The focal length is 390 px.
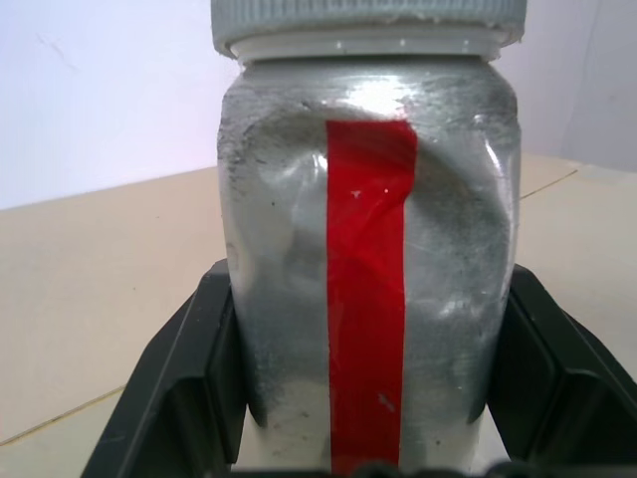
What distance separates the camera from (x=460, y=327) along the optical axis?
0.203 ft

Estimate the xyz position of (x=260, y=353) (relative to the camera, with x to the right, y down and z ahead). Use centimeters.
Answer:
(-1.0, 1.9, 6.6)

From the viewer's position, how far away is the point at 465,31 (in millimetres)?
54

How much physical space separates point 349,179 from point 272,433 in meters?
0.049

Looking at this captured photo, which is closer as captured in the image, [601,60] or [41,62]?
[41,62]

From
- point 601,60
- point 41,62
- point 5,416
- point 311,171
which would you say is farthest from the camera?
point 601,60

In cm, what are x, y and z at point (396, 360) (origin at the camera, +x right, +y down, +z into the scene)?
(1.2, 1.9, 6.2)

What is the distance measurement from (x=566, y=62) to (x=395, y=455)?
1.027m

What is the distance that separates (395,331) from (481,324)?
15 mm

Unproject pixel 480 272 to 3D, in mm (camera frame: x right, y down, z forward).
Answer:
(25, 5, 60)

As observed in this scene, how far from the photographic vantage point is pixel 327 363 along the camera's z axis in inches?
2.46

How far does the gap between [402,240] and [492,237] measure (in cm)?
1.4

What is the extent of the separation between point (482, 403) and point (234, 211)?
0.186ft

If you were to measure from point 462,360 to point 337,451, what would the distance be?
0.027 metres

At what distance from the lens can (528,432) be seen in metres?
0.064

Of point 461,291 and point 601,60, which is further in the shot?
point 601,60

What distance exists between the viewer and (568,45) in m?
0.831

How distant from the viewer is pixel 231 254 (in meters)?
0.065

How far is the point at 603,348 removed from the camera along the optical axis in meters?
0.061

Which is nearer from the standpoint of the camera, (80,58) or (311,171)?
(311,171)

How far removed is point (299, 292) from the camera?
0.060 meters

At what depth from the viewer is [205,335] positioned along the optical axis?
63 mm

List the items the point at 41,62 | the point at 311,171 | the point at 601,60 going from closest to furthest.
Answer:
the point at 311,171
the point at 41,62
the point at 601,60
